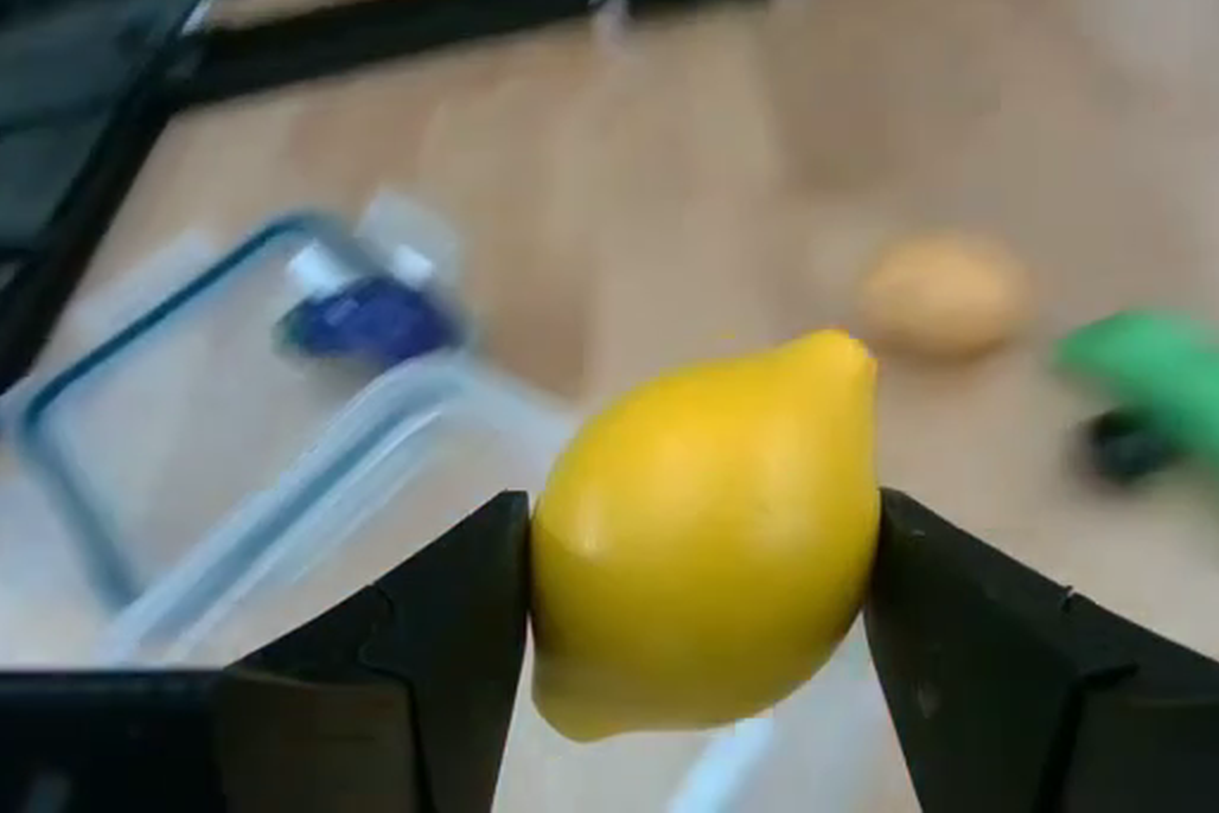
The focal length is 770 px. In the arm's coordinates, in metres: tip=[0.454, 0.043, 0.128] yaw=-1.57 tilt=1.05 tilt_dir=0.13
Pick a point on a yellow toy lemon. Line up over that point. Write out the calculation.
Yellow toy lemon: at (705, 539)
Going straight down, the gripper lands at: (699, 528)
Error right in the picture: about 0.003 m
Error up in the picture: about -0.015 m
Picture right, in the arm's axes = (cos(yaw), sin(yaw)) = (cos(-1.57), sin(-1.57)) = (0.001, -1.000)
Picture up, in the arm's axes = (-sin(yaw), cos(yaw)) = (1.000, 0.001)
Move = error right * picture right + error up * picture up = 0.003 * (0.001, -1.000) + (-0.015) * (1.000, 0.001) = (-0.015, -0.003) m
New position = tip + move = (0.454, 0.043) + (-0.015, -0.003) = (0.439, 0.040) m
Distance to move = sqrt((-0.015)^2 + (-0.003)^2) = 0.015 m
Lined up before moving (within 0.02 m)? 0.015 < 0.02, so yes
